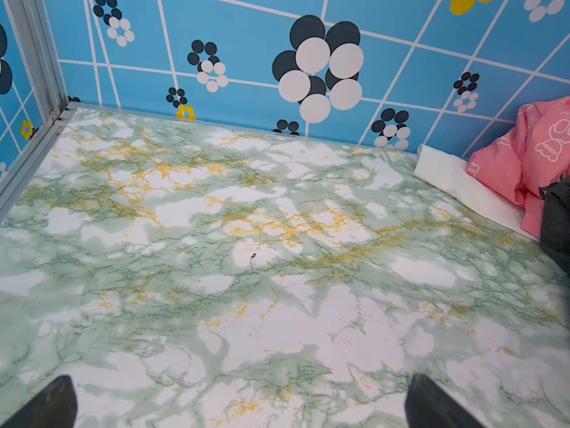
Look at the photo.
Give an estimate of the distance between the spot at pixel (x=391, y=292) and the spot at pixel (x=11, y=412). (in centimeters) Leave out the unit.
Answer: 42.0
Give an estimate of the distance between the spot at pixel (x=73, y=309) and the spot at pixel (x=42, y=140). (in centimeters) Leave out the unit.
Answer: 29.8
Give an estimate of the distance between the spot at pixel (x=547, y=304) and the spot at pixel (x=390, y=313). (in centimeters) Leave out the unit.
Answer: 22.8
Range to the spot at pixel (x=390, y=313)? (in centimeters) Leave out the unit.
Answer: 43.5
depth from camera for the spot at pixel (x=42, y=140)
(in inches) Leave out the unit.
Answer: 18.8
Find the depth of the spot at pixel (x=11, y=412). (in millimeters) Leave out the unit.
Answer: 267
